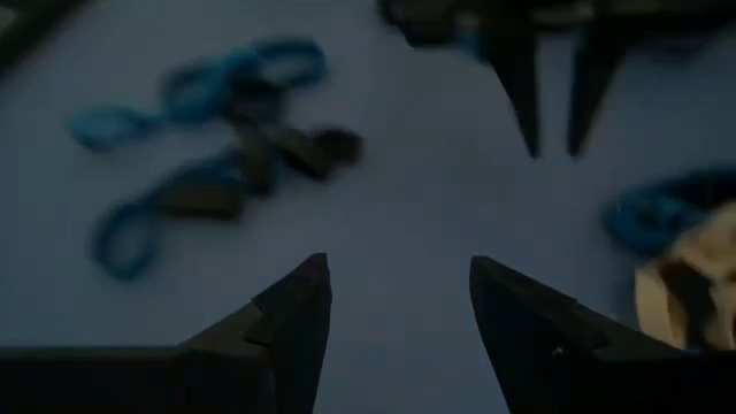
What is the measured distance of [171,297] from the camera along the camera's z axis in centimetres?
23.1

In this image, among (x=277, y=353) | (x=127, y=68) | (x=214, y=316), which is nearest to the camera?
(x=277, y=353)

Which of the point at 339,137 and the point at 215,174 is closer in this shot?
the point at 215,174

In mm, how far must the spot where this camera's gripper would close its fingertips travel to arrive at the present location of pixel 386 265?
149

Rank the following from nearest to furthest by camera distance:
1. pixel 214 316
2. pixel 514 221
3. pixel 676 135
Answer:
pixel 214 316 → pixel 514 221 → pixel 676 135

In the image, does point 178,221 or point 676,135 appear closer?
point 178,221

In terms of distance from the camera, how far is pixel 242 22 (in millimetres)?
376

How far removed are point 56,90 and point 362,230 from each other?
282mm

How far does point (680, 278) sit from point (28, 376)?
33.6 centimetres

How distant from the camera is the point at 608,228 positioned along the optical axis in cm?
29.1

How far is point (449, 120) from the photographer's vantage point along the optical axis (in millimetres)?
333

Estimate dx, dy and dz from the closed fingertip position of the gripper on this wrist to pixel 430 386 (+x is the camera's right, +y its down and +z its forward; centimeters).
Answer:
(2.5, 8.6, 11.1)

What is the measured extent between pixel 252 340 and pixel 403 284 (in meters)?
0.198

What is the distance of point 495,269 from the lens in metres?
0.096

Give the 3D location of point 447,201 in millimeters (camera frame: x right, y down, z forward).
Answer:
(60, -7, 289)

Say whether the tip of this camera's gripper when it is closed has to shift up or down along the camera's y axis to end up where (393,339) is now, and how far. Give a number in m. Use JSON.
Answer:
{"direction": "down", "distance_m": 0.062}

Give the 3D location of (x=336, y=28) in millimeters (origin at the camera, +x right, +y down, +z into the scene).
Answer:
(-36, -190, 387)

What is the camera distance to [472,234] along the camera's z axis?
27.7 cm

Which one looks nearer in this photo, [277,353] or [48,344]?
[277,353]

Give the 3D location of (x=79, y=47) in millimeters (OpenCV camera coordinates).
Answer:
(-264, -148, 334)

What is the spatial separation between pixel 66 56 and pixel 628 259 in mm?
499

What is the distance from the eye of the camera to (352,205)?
0.914ft

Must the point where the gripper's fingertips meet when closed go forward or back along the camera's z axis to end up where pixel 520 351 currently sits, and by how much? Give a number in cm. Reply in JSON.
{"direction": "back", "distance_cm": 3.1}

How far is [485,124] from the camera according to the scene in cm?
33.6

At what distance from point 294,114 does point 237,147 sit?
59 mm

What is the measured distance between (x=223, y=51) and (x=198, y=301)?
243 millimetres

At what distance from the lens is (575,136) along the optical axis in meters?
0.219
